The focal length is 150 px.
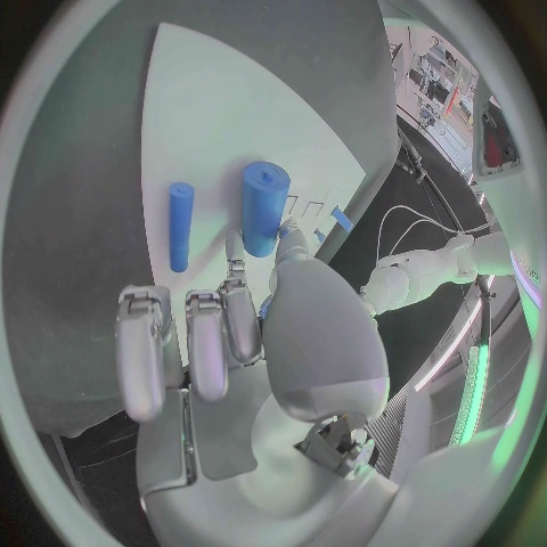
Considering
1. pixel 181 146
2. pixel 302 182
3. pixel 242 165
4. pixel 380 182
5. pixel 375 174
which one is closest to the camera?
pixel 181 146

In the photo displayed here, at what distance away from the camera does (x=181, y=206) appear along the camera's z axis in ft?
0.240

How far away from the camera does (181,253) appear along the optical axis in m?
0.092

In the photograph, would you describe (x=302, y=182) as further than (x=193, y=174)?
Yes

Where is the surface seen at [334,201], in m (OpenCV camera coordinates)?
(0.117, -0.102, 0.249)

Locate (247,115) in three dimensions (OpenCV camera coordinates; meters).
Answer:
(-0.012, -0.077, 0.075)

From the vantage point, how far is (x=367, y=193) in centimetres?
41.5

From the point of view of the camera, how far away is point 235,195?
4.42 inches

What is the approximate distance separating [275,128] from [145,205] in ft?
0.310

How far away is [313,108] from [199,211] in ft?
0.380

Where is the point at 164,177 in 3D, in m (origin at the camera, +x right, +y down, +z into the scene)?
(-0.057, -0.042, 0.069)

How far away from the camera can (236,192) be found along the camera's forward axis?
0.363 ft

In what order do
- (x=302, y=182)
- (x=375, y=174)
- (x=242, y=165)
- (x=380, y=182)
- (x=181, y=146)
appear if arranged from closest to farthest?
(x=181, y=146) → (x=242, y=165) → (x=302, y=182) → (x=375, y=174) → (x=380, y=182)

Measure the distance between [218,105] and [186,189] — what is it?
0.041 m

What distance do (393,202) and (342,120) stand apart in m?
0.640

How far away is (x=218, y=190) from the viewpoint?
9.9cm

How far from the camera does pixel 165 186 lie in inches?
2.84

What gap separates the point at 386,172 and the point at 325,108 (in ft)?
1.844

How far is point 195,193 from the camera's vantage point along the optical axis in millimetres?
89

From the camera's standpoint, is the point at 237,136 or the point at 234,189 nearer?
the point at 237,136

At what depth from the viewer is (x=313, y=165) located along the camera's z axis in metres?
0.150

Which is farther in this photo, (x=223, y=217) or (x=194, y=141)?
(x=223, y=217)

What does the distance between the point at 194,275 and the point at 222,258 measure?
1.23 inches
